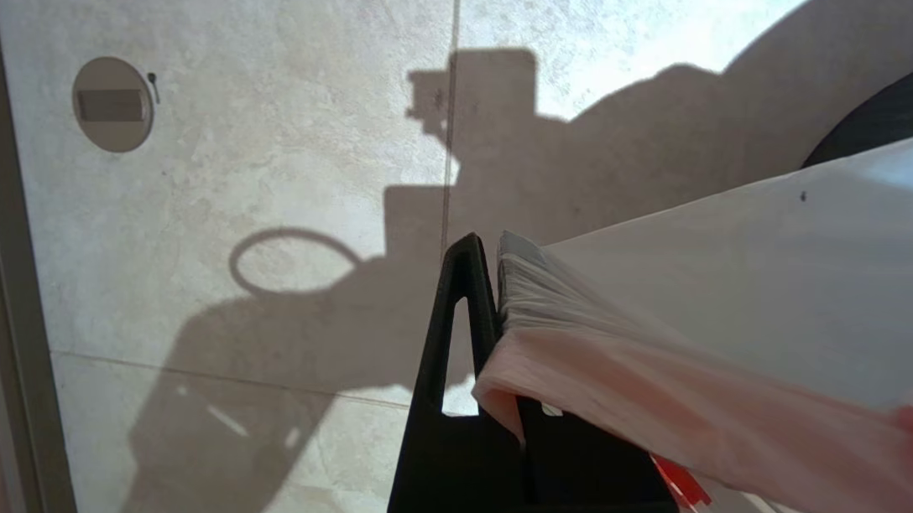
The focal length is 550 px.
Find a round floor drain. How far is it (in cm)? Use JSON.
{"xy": [112, 95], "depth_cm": 34.6}
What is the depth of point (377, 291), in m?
0.342
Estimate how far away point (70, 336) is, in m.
0.406
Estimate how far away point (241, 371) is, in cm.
38.1
